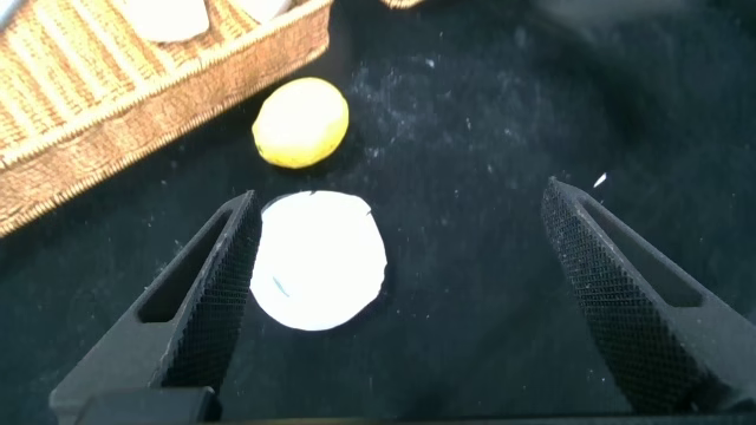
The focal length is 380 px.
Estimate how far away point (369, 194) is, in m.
0.33
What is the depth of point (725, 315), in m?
0.07
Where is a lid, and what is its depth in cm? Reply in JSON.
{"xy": [320, 261], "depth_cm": 28.5}
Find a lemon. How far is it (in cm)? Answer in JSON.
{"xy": [301, 122], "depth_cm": 29.0}
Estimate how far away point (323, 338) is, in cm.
28.7
